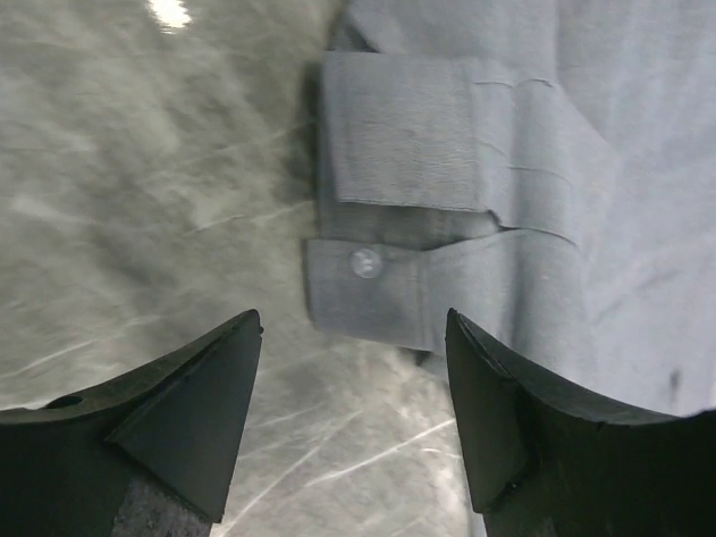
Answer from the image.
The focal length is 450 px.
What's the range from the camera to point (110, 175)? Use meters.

0.144 m

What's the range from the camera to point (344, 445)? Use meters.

0.238 m

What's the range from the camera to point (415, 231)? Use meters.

0.180 m

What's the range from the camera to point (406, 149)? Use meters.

0.155 m

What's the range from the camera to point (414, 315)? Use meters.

0.187 m

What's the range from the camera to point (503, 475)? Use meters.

0.084 m

